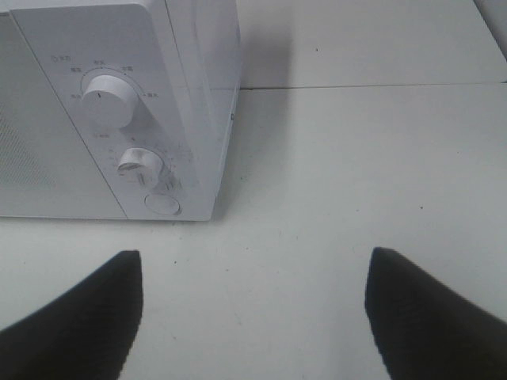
Splitting the image down the middle and listing items per half, on which half's list, left or right, does the round knob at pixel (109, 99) appear?
Answer: Left.
Pulling the round knob toward the side edge of the photo it's closest to: left or right?
Answer: Left.
Going from the bottom of the image toward the top, which do you get to later: the round button at pixel (162, 205) or the round knob?
Answer: The round knob.
